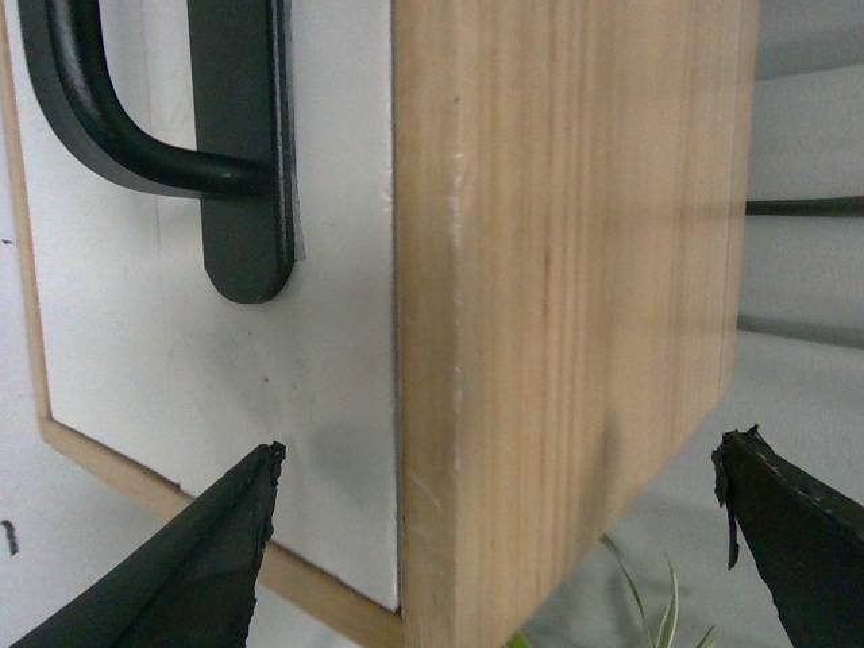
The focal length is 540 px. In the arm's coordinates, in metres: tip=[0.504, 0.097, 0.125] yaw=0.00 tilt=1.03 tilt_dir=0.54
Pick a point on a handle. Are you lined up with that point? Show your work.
Handle: at (240, 172)
Spot straight below the gripper: (474, 450)
Offset right in the picture ≈ -0.026 m
Offset up in the picture ≈ 0.050 m
Picture right, in the arm's axes = (cos(yaw), sin(yaw)) = (cos(0.00), sin(0.00)) = (1.000, 0.000)
Picture up, in the arm's axes = (-sin(yaw), cos(yaw)) = (0.000, 1.000)
Move = offset right × picture right + offset up × picture up = -0.026 × (1.000, 0.000) + 0.050 × (0.000, 1.000) = (-0.026, 0.050) m
New position = tip + move = (0.504, 0.097) + (-0.026, 0.050) = (0.478, 0.147) m
Distance to move = √((-0.026)² + 0.050²) = 0.056 m
Lined up (within 0.02 m)? 0.056 ≥ 0.02, so no
